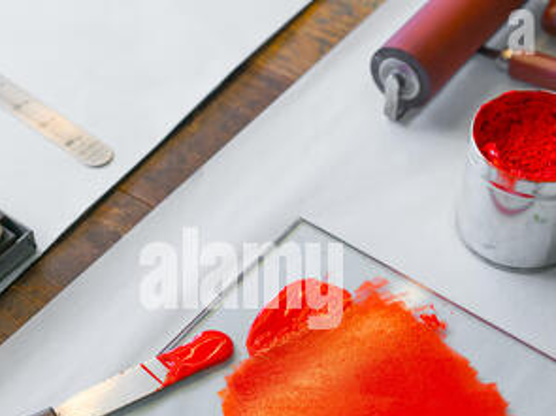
- the spot at pixel x=236, y=351 distance from viewpoint: 112.1 centimeters
- distance between the metal ink can at x=521, y=198 and the can rim at x=538, y=185: 2.0 centimeters
- the can rim at x=538, y=185 observed depth: 107.1 centimeters
- 3D distance between the spot at pixel x=236, y=351 and the spot at pixel x=306, y=168: 19.3 centimeters
- depth to the metal ink can at x=521, y=198: 108.8 centimeters
- Distance (the spot at pixel x=391, y=206, the spot at pixel x=430, y=123): 9.7 centimeters
- the spot at pixel x=391, y=206 depth value: 120.6 centimeters
